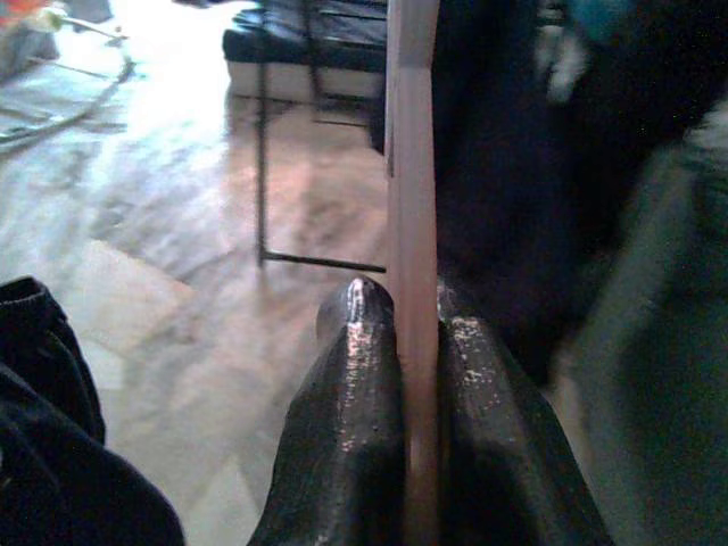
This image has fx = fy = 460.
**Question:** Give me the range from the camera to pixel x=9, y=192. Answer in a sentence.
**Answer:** The camera is 111.2 cm from pixel x=9, y=192.

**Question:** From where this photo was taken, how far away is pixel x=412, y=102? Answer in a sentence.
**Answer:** I'd estimate 8.2 cm.

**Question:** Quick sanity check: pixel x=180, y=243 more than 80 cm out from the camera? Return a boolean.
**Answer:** true

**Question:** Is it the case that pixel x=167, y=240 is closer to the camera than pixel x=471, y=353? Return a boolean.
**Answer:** false

